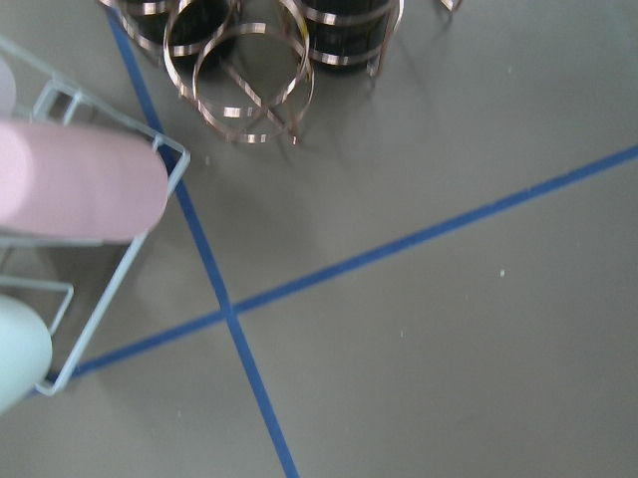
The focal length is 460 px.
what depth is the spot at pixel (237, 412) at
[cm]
Close to 38.4 centimeters.
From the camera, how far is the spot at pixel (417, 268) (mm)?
I'd say 386 millimeters.
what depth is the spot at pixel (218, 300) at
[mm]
The camera is 389 millimeters from the spot at pixel (218, 300).
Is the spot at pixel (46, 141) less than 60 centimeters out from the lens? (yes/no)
yes
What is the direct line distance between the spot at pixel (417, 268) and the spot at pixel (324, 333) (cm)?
About 9.4 centimeters apart.
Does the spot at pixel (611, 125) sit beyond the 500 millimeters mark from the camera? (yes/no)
no
